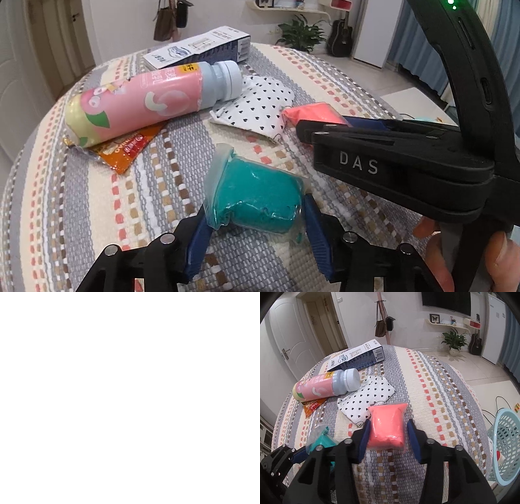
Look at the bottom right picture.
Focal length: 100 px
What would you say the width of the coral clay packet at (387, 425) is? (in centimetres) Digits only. 3.8
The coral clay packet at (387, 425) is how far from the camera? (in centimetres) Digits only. 10.7
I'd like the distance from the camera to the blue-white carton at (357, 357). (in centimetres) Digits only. 19.2
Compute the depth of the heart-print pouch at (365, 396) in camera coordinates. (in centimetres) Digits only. 15.1
